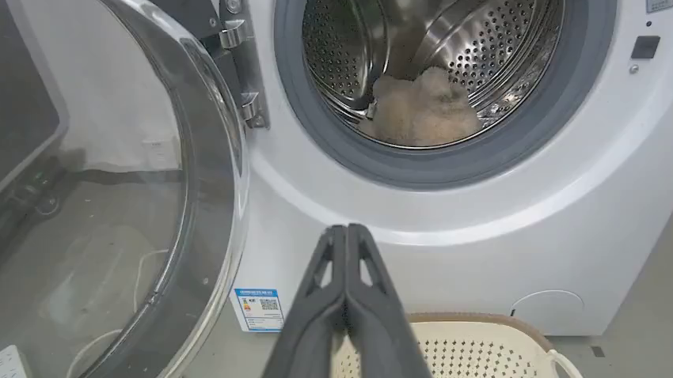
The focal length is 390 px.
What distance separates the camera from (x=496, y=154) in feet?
1.50

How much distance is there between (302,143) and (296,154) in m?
0.02

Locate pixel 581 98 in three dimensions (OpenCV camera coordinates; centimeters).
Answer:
(26.7, -9.9, 41.2)

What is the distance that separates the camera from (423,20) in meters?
0.73

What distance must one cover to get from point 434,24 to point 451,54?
2.53 inches

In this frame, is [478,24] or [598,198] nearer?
[598,198]

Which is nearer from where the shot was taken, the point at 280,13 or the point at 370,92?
the point at 280,13

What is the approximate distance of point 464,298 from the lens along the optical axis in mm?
569

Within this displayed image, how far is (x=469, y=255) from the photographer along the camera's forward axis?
521 millimetres

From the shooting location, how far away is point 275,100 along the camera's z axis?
0.45 metres

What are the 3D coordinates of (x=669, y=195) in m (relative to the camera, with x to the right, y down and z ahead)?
(0.400, 0.007, 0.439)

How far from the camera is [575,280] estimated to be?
1.736 ft

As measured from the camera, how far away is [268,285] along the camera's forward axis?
59.1cm

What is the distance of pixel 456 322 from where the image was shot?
516 mm

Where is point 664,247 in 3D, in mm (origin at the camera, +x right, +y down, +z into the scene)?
(705, 126, 778)

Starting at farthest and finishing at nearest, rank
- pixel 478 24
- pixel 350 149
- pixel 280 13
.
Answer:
pixel 478 24 → pixel 350 149 → pixel 280 13

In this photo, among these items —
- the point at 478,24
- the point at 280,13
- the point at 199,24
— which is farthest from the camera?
the point at 478,24

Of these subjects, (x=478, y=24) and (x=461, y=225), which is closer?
(x=461, y=225)

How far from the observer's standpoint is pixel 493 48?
669 millimetres

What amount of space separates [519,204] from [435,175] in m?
0.12

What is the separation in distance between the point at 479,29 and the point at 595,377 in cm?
61.2

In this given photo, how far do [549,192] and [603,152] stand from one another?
7.4 cm

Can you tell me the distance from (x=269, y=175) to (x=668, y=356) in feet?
2.30
